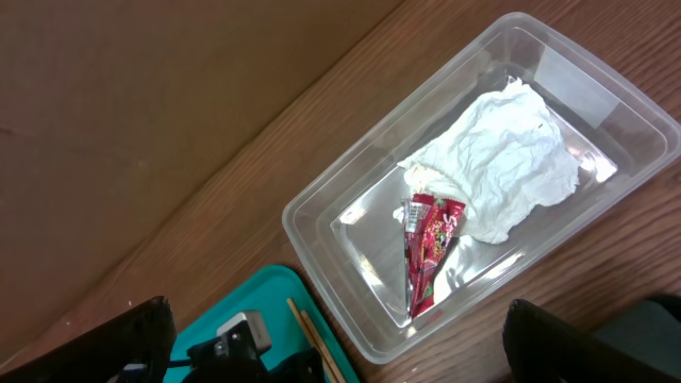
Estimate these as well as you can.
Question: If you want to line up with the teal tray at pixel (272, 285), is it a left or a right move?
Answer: Pretty sure it's left.

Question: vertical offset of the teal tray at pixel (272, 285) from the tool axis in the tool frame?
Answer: It's 252 millimeters down.

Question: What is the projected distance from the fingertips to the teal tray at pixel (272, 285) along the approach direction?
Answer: Roughly 312 millimeters.

